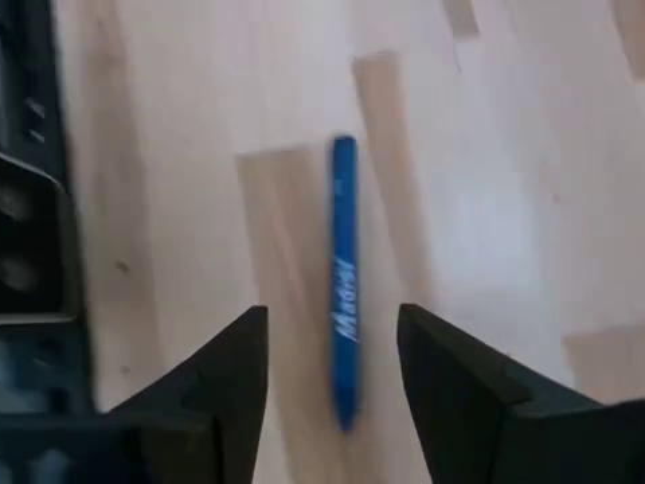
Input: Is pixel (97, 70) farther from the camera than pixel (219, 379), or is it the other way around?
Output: pixel (97, 70)
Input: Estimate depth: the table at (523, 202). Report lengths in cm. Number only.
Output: 13.3
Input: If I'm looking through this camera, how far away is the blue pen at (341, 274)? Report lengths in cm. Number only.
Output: 12.3
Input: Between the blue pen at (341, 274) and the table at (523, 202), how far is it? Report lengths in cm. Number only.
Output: 5.8
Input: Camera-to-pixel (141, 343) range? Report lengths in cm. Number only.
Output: 12.2
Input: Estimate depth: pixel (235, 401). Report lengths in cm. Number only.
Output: 6.3
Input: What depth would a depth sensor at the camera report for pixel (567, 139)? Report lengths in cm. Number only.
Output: 13.6
